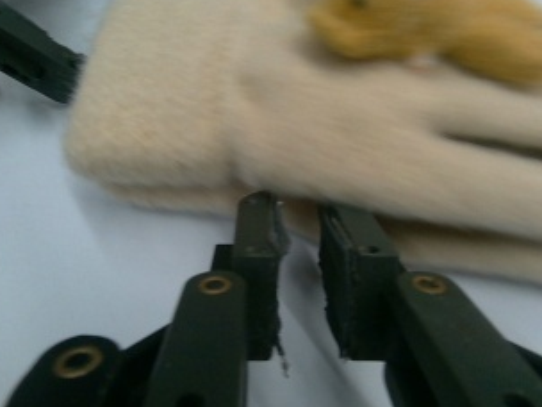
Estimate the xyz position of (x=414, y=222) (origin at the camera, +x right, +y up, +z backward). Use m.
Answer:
(0.036, -0.005, -0.098)

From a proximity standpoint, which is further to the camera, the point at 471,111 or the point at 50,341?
the point at 50,341

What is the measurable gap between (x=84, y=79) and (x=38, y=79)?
28mm

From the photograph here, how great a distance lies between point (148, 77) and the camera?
0.125 meters

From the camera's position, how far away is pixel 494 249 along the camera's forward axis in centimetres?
9.4

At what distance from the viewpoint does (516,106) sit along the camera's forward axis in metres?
0.092

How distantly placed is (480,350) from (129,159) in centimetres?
10.5

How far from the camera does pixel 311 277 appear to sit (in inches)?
4.63

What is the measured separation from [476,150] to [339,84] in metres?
0.035

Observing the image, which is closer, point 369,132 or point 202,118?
point 369,132

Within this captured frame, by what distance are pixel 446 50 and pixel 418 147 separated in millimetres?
29

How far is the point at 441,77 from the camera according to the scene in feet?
0.315

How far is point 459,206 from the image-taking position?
8.7cm

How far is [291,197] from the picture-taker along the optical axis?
102mm

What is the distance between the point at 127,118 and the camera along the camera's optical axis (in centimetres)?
12.1

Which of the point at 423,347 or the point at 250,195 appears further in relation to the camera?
the point at 250,195

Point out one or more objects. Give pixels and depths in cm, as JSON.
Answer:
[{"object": "glove", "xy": [352, 122], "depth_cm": 9.2}]

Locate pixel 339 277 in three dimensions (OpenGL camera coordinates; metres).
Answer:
(0.014, -0.015, -0.080)
